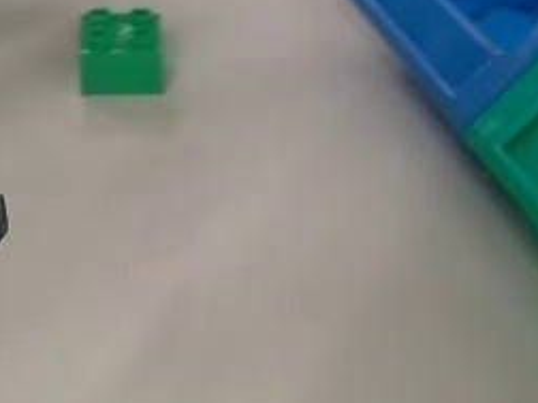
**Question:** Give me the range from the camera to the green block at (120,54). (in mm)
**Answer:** 301

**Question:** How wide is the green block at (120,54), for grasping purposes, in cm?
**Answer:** 3.0

